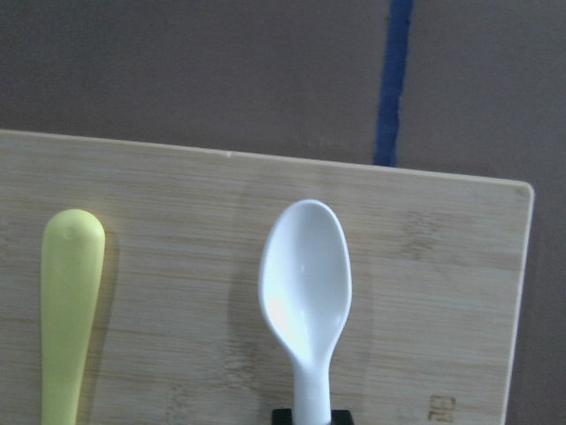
checking depth order, the point at (312, 377) or the point at (537, 262) nearer the camera?
point at (312, 377)

For this image, determine the depth of the point at (57, 91). I need it in millimeters. Just the number.
170

What is the distance between the camera and the point at (312, 250)? I need it in millimeters. Just the number.
154

what depth is the point at (88, 187) at
I need it in millimeters. Just the number.
164

